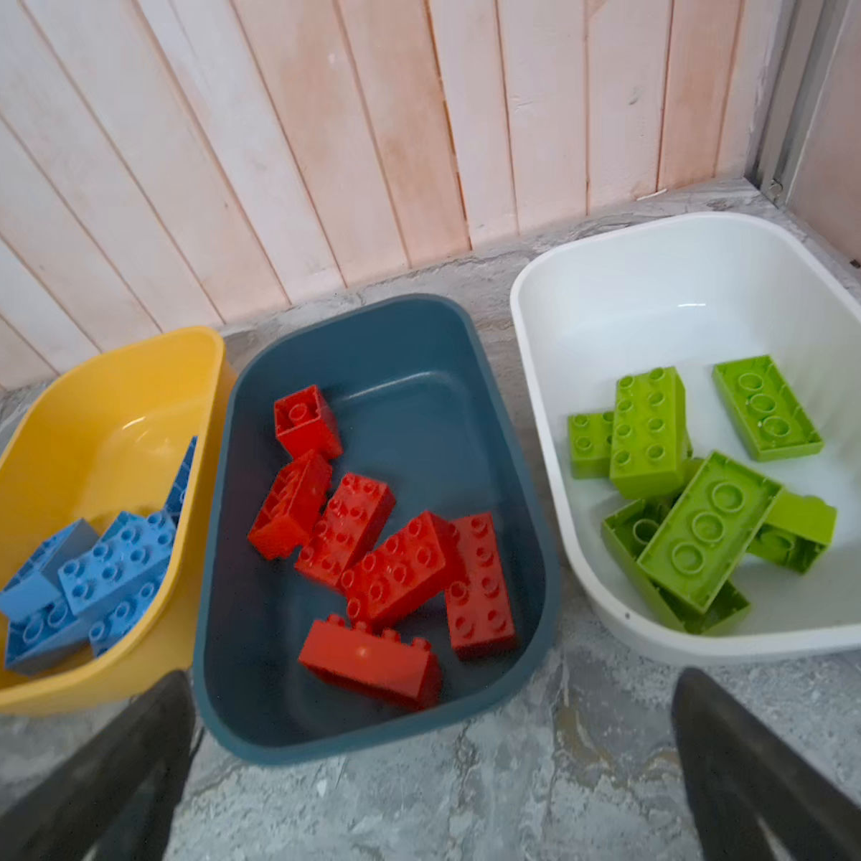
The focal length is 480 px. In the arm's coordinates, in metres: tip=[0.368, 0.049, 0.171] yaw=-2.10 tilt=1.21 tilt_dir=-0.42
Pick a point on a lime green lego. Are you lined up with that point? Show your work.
Lime green lego: pixel (773, 422)
Going straight down, the gripper lands at: (520, 795)
Error right in the picture ≈ 0.163 m
Error up in the picture ≈ 0.152 m
Picture right, in the arm's axes = (cos(yaw), sin(yaw)) = (cos(-2.10), sin(-2.10)) = (-0.505, -0.863)
Picture up, in the arm's axes = (-sin(yaw), cos(yaw)) = (0.863, -0.505)
Move = error right · picture right + error up · picture up = 0.163 · (-0.505, -0.863) + 0.152 · (0.863, -0.505) = (0.049, -0.217) m
Target = tip + move = (0.368, 0.049) + (0.049, -0.217) = (0.417, -0.168) m
Length of the move = √(0.049² + (-0.217)²) = 0.222 m
Lined up (within 0.02 m)? 0.222 ≥ 0.02, so no
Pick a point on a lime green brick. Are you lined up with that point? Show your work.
Lime green brick: pixel (629, 527)
Going straight down, the gripper lands at: (520, 795)
Error right in the picture ≈ 0.072 m
Error up in the picture ≈ 0.101 m
Picture right, in the arm's axes = (cos(yaw), sin(yaw)) = (cos(-2.10), sin(-2.10)) = (-0.505, -0.863)
Picture up, in the arm's axes = (-sin(yaw), cos(yaw)) = (0.863, -0.505)
Move = error right · picture right + error up · picture up = 0.072 · (-0.505, -0.863) + 0.101 · (0.863, -0.505) = (0.051, -0.113) m
Target = tip + move = (0.368, 0.049) + (0.051, -0.113) = (0.419, -0.064) m
Length of the move = √(0.051² + (-0.113)²) = 0.124 m
Lined up (within 0.02 m)? 0.124 ≥ 0.02, so no
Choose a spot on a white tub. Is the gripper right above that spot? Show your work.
White tub: pixel (691, 291)
Going straight down, the gripper lands at: (520, 795)
Error right in the picture ≈ 0.155 m
Error up in the picture ≈ 0.260 m
Picture right, in the arm's axes = (cos(yaw), sin(yaw)) = (cos(-2.10), sin(-2.10)) = (-0.505, -0.863)
Picture up, in the arm's axes = (-sin(yaw), cos(yaw)) = (0.863, -0.505)
Move = error right · picture right + error up · picture up = 0.155 · (-0.505, -0.863) + 0.260 · (0.863, -0.505) = (0.146, -0.265) m
Target = tip + move = (0.368, 0.049) + (0.146, -0.265) = (0.514, -0.216) m
Length of the move = √(0.146² + (-0.265)²) = 0.303 m
Lined up (within 0.02 m)? 0.303 ≥ 0.02, so no
